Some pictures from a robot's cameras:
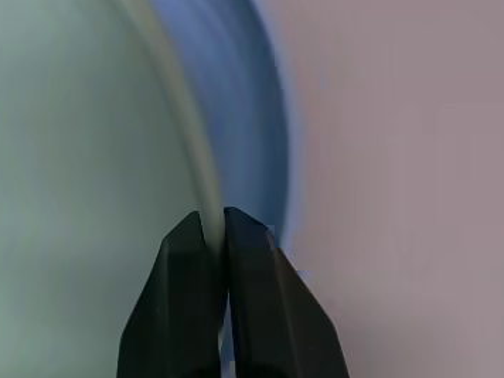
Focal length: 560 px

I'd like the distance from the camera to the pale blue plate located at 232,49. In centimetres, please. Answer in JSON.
{"value_cm": 21.1}
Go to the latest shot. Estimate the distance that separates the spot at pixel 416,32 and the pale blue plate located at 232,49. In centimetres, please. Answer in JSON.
{"value_cm": 6.4}
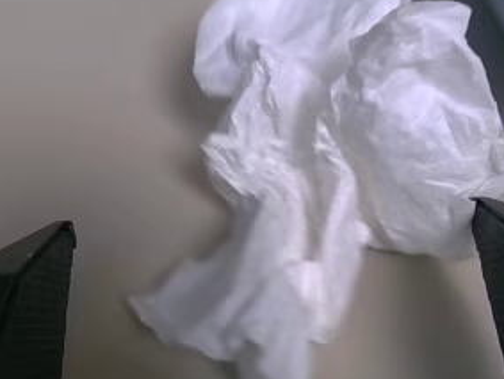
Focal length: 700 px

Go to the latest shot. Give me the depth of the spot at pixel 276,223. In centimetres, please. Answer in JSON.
{"value_cm": 12.3}
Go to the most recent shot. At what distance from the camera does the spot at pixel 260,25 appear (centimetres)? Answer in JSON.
{"value_cm": 13.3}
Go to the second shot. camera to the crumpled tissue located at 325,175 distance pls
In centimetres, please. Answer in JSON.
{"value_cm": 12.5}
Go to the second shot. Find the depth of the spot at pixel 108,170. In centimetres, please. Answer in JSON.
{"value_cm": 15.2}
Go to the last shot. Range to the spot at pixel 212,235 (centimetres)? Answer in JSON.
{"value_cm": 14.3}
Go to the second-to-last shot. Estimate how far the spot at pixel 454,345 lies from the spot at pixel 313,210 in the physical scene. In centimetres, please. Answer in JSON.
{"value_cm": 5.8}
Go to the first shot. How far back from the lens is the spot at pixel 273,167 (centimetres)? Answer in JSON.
{"value_cm": 19.7}
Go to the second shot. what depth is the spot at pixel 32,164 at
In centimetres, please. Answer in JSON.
{"value_cm": 15.1}
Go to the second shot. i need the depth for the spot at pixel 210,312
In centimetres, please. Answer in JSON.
{"value_cm": 12.6}
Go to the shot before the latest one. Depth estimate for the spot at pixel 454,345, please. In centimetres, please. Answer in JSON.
{"value_cm": 17.1}
